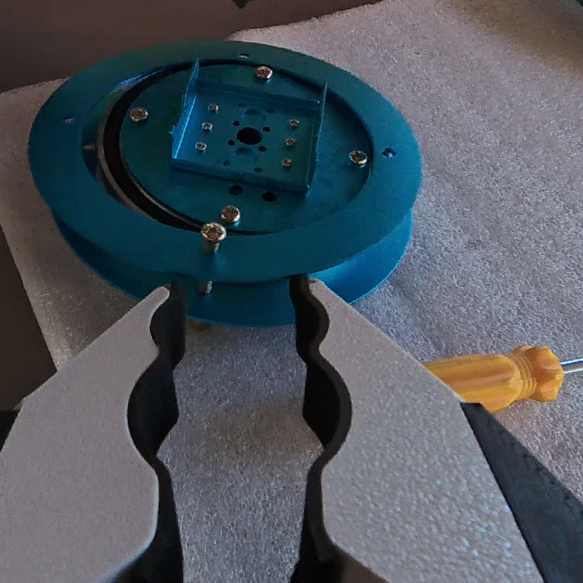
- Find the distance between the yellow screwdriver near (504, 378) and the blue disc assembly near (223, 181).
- around 100 millimeters
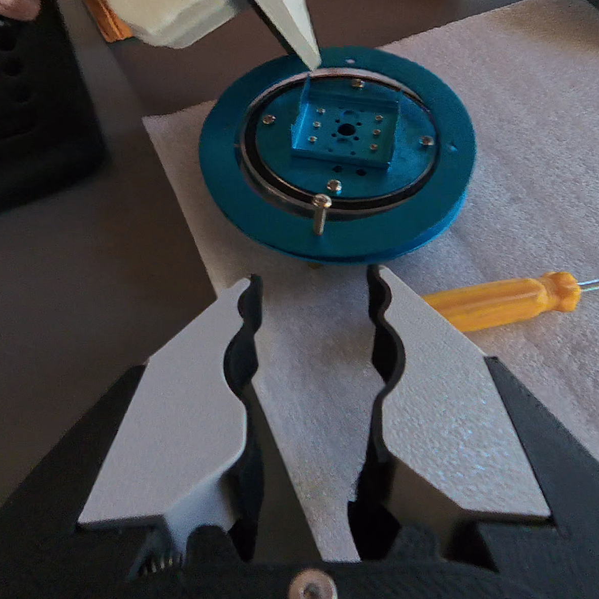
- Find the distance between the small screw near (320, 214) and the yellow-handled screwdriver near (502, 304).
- around 76 millimeters
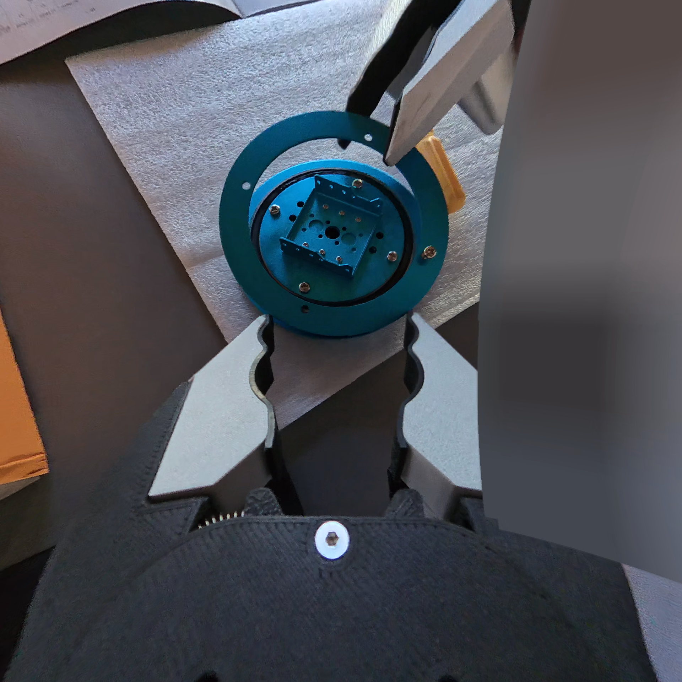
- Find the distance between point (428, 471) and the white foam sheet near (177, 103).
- around 263 millimeters
